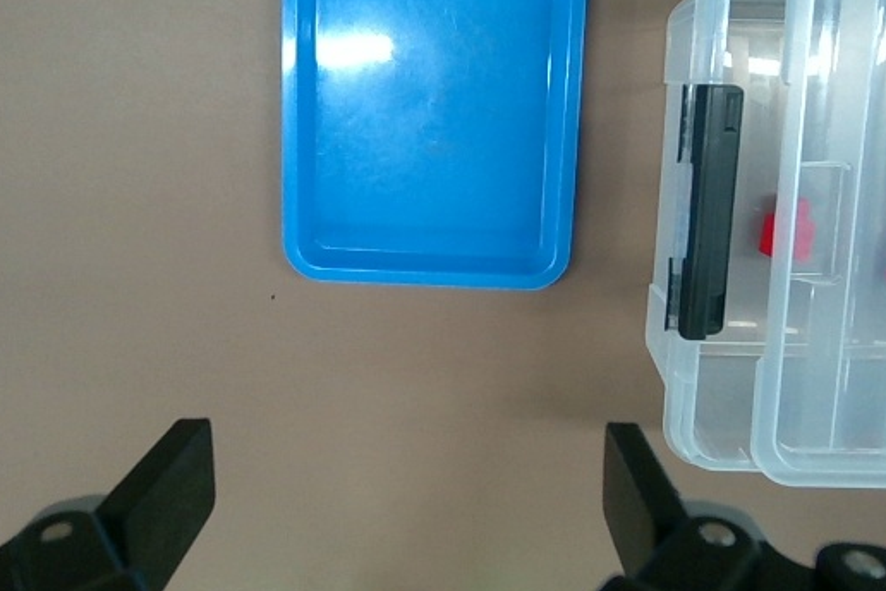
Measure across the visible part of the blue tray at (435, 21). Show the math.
Physical size ~ 26.3 cm
Opposite edges: (284, 91), (579, 101)
Size in pixels = sqrt((579 - 284)**2 + (101 - 91)**2) = 295 px
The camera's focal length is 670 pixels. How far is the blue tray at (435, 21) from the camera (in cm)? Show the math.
Distance = focal length * physical size / size in pixels = 670 * 26.3 / 295 = 59.7 cm
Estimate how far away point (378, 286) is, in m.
0.647
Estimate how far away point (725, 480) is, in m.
0.674
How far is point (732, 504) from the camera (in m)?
0.678
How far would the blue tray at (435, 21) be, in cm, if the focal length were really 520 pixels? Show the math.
Distance = focal length * physical size / size in pixels = 520 * 26.3 / 295 = 46.4 cm
